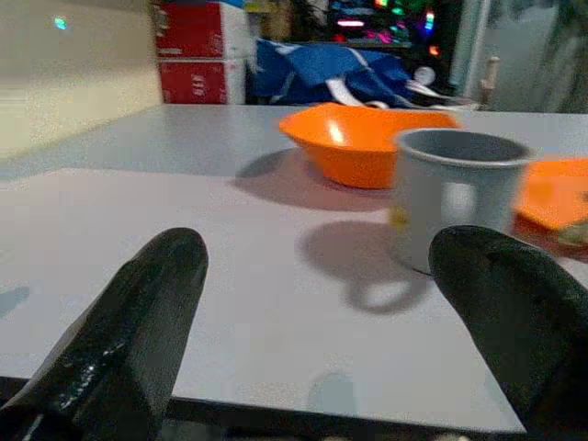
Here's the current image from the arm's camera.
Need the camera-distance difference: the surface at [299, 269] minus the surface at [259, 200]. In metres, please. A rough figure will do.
-0.10
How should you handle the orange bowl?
Grip it gently by the rim and keep it level so it doesn't tip or knock into anything nearby.
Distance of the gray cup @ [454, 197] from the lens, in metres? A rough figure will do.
0.21
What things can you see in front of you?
I can see a gray mug, an orange bowl, another orange item, red boxes and some blue material on or around a pale table.
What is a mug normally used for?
Holding drinks
